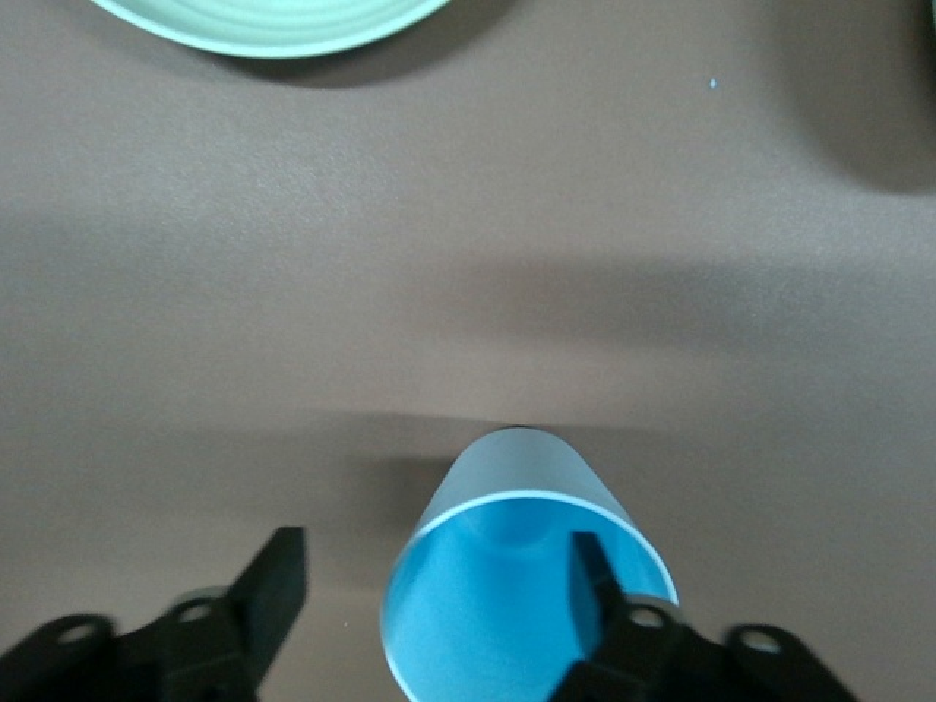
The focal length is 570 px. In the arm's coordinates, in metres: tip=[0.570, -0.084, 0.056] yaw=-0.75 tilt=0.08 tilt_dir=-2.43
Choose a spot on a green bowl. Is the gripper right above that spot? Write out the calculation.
Green bowl: at (236, 28)
Going straight down, the gripper lands at: (448, 486)
Gap right in the picture ≈ -0.064 m
Gap up in the picture ≈ 0.164 m
Picture right, in the arm's axes = (cos(yaw), sin(yaw)) = (cos(-0.75), sin(-0.75)) = (0.732, -0.682)
Picture up, in the arm's axes = (-sin(yaw), cos(yaw)) = (0.682, 0.732)
Move = gap right × picture right + gap up × picture up = -0.064 × (0.732, -0.682) + 0.164 × (0.682, 0.732) = (0.065, 0.164) m
Goal = tip + move = (0.570, -0.084) + (0.065, 0.164) = (0.635, 0.080) m
Distance to move = √(0.065² + 0.164²) = 0.176 m
Lined up (within 0.02 m)? 0.176 ≥ 0.02, so no
